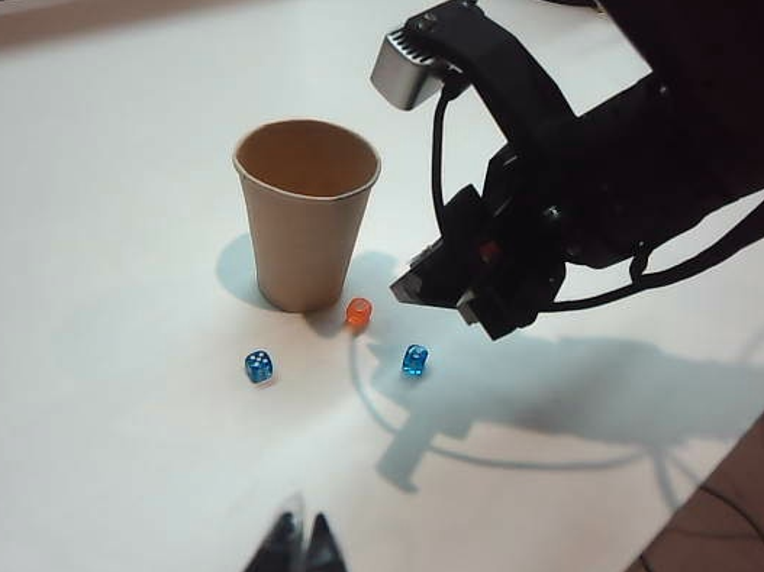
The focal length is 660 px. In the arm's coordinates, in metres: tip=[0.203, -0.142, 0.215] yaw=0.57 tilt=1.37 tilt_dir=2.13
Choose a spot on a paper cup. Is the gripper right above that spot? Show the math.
Paper cup: at (309, 173)
Going straight down, the gripper lands: below the image
Error right in the image ~ -0.021 m
Error up in the image ~ 0.284 m
Image right, in the arm's axes = (cos(yaw), sin(yaw)) = (cos(0.57), sin(0.57)) = (0.842, 0.540)
Image up, in the arm's axes = (-sin(yaw), cos(yaw)) = (-0.540, 0.842)
Move = error right * image right + error up * image up = -0.021 * (0.842, 0.540) + 0.284 * (-0.540, 0.842) = (-0.171, 0.228) m
Goal = tip + move = (0.203, -0.142) + (-0.171, 0.228) = (0.032, 0.086) m
Length of the move = sqrt((-0.171)**2 + 0.228**2) = 0.285 m
Lined up (within 0.02 m)? 0.285 >= 0.02, so no
